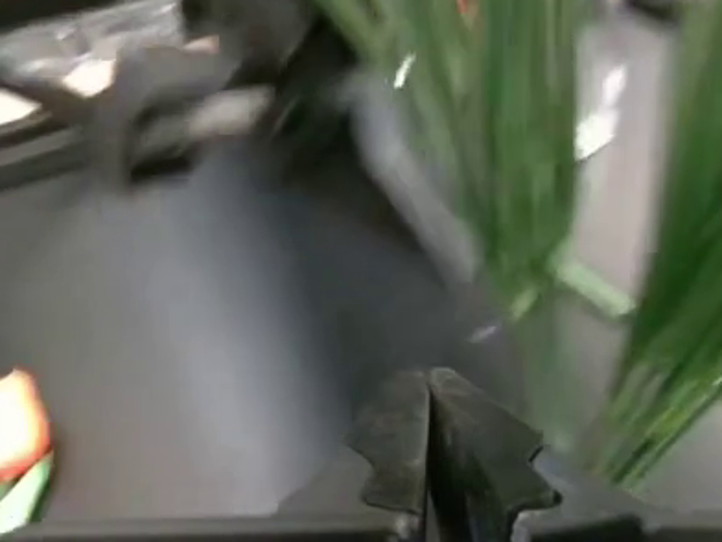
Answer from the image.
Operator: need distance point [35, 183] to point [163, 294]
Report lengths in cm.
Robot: 18.8 cm.
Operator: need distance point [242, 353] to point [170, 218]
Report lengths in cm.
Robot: 14.2 cm.
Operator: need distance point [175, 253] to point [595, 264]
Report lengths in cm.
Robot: 25.8 cm.
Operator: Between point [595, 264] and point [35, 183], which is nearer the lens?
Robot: Point [595, 264].
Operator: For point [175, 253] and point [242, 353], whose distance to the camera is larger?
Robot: Point [175, 253].
